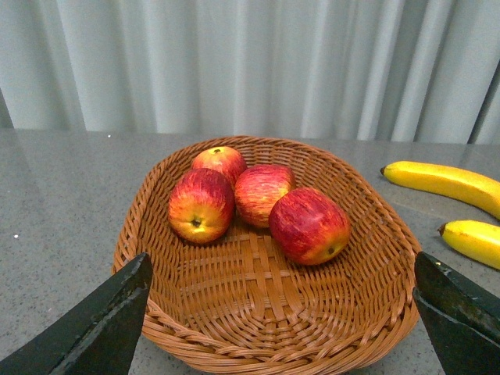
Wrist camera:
Q1. the streaked apple at pixel (309, 226), width
[millimeters] A rough figure will do.
A1. ~71 mm

Q2. The curved banana at pixel (464, 185) is how far from the camera in millimeters? A rough figure will do.
A2. ~428 mm

Q3. What's the range from the camera to the streaked apple at pixel (309, 226) in millimeters? A rough figure will do.
A3. ~263 mm

